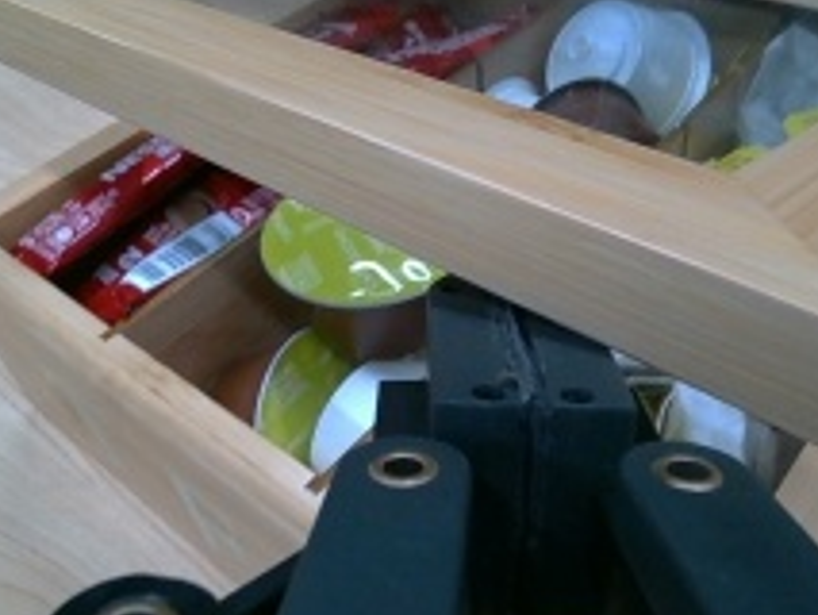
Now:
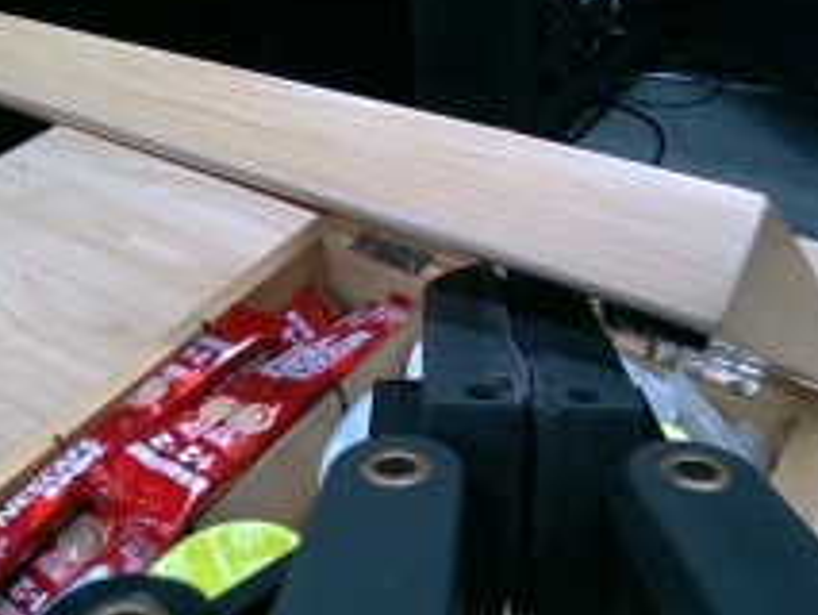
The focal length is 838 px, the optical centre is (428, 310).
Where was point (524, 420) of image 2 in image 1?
on the gripper
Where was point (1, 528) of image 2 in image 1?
[111, 183]
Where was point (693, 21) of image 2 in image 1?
out of view
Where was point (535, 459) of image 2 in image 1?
on the gripper
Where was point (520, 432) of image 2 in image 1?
on the gripper
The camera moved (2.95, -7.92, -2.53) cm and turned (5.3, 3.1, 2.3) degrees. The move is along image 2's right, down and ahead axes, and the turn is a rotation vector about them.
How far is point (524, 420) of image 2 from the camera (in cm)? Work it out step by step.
Same point in image 1: it moves with the camera, so can't triangulate
Estimated depth: about 8.0 cm
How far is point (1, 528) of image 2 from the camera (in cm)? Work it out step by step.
Same point in image 1: (111, 183)
Lens distortion: small
Corrected for the turn = (111, 183) rotated by (-5.3, -3.1, -2.3) degrees = (58, 273)
Parallax in y = 273 - 528 = -255 px
Pixels from centre = 273 - 310 = -37 px
Depth = (focal length * move down - pixels from centre * move ahead) / parallax = (838 * (-7.92) - (-37) * (-2.53)) / (-255) = (-6636.96 - 93.61) / (-255) = -6730.57 / (-255) = 26.4 cm
